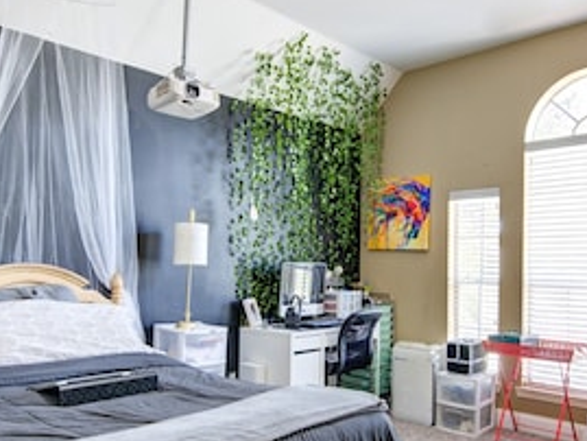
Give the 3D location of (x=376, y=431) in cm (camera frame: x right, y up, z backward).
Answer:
(30, -77, -198)

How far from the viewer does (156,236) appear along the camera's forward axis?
13.0 ft

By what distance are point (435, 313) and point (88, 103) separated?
3.13m

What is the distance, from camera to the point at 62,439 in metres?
1.70

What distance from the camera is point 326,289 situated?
4.72 meters

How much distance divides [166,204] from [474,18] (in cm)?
249

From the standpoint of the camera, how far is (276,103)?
4.53 metres

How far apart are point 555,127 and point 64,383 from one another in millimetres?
3679

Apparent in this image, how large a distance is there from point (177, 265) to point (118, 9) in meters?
1.67

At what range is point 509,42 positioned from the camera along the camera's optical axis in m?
4.35

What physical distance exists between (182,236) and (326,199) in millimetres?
1669

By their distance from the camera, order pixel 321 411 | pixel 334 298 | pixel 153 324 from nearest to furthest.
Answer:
pixel 321 411, pixel 153 324, pixel 334 298

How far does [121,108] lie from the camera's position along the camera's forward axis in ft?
10.9

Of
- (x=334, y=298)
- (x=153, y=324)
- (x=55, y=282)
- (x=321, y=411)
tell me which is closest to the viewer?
(x=321, y=411)

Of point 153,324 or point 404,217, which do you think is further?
point 404,217

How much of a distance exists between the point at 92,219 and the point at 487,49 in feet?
10.6

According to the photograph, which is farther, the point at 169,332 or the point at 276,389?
the point at 169,332

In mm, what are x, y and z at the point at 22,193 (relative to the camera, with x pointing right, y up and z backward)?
(-1437, 132, -3063)

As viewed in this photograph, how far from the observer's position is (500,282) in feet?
14.0

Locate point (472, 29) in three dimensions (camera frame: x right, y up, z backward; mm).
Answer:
(1296, 1355, -4134)

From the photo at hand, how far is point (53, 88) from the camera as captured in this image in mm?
3104

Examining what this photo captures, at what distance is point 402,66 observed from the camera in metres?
4.96

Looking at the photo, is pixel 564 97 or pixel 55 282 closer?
pixel 55 282
